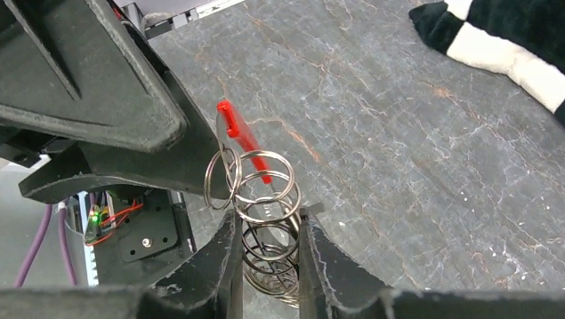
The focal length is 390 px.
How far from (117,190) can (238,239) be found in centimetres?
38.3

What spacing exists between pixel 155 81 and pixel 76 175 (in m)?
0.102

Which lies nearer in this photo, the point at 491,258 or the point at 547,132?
the point at 491,258

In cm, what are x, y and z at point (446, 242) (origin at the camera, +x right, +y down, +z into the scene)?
(16.6, 8.4, 38.7)

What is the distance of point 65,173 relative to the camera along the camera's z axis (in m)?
0.192

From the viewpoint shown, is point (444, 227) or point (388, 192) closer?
point (444, 227)

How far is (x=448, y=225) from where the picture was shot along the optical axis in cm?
39.4

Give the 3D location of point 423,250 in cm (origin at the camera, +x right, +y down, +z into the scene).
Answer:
(14.3, 9.2, 38.8)

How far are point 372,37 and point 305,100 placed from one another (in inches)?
4.95

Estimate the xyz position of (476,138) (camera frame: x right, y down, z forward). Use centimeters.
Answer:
(21.5, -2.3, 42.8)

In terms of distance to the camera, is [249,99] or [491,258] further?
[249,99]

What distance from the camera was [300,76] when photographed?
0.503 m

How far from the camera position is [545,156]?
40.7 cm

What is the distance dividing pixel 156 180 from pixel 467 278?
0.324 m

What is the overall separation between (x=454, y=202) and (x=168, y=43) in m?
0.441

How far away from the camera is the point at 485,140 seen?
425 millimetres

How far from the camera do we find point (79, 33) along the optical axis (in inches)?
5.02

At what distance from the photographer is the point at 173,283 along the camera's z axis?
0.260ft

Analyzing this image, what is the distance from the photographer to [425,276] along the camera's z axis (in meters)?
0.376

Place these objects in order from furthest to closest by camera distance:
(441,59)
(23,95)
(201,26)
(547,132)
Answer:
(201,26) → (441,59) → (547,132) → (23,95)

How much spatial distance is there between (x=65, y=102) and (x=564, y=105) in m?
0.456

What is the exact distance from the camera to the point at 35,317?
0.032 m

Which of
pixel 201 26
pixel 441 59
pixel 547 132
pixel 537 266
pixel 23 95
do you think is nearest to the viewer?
pixel 23 95
